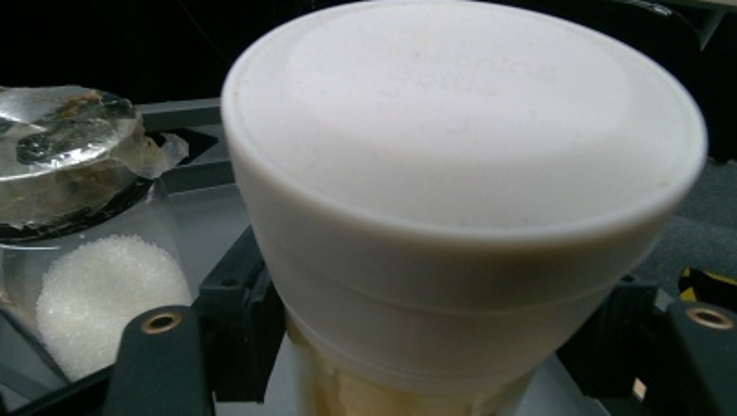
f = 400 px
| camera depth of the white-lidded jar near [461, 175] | 47 mm |
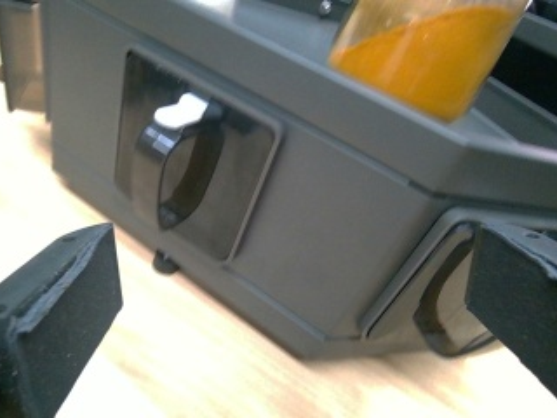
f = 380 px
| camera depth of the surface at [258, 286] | 165 mm |
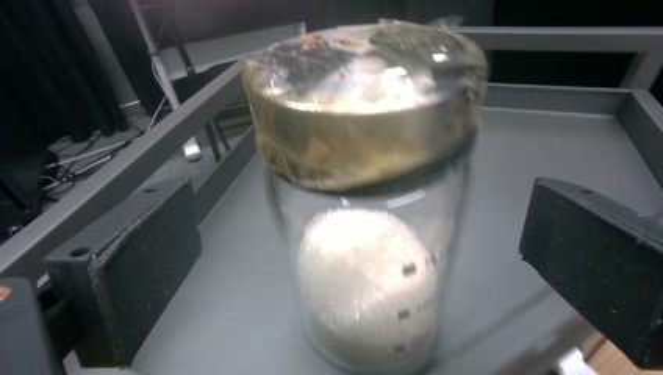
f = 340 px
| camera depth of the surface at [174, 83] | 1701 mm |
